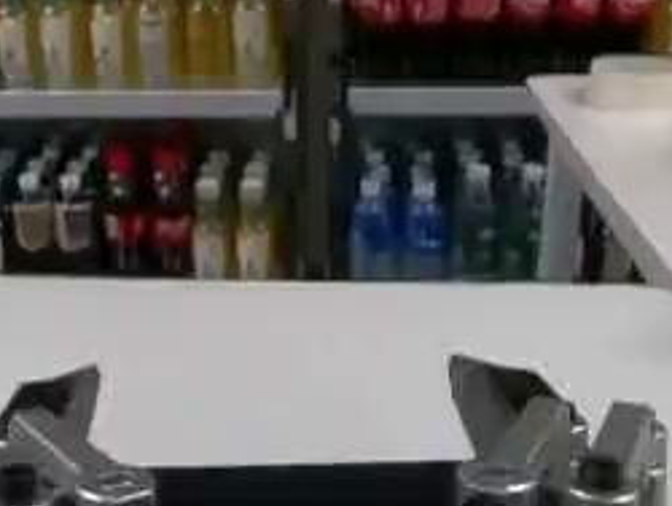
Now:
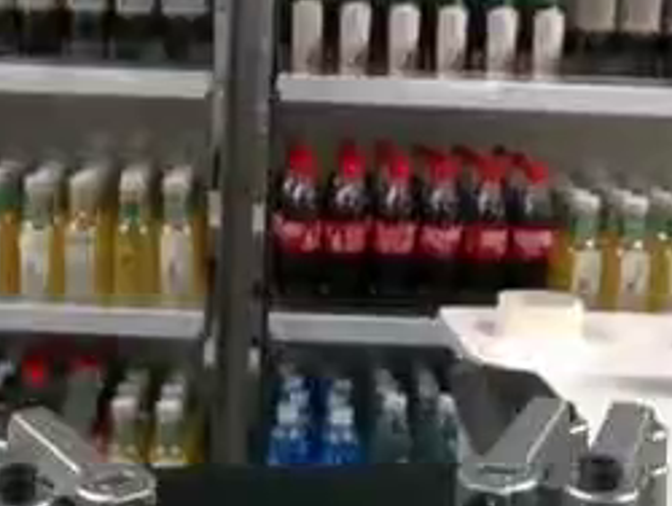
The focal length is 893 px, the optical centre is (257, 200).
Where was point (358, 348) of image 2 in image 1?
[442, 119]
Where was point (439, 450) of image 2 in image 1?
[522, 219]
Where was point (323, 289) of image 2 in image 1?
[404, 61]
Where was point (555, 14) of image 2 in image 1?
out of view
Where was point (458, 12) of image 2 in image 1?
out of view
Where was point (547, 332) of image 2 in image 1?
[641, 101]
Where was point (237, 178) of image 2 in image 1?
out of view
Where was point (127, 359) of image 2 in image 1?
[208, 141]
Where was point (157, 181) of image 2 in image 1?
out of view
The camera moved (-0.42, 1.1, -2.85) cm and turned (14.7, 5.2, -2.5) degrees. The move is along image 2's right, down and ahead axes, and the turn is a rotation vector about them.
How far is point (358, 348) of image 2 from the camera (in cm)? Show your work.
In image 1: (442, 119)
Lens distortion: small
Corrected for the turn = (442, 119) rotated by (-14.7, -5.2, 2.5) degrees = (358, 356)
Disparity in y = 356 - 348 = 8 px, too small to triangulate
Depth by eye ≈ 153.2 cm
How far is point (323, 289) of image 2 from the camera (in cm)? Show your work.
In image 1: (404, 61)
Lens distortion: small
Corrected for the turn = (404, 61) rotated by (-14.7, -5.2, 2.5) degrees = (322, 297)
Disparity in y = 297 - 289 = 8 px, too small to triangulate
Depth by eye ≈ 137.7 cm
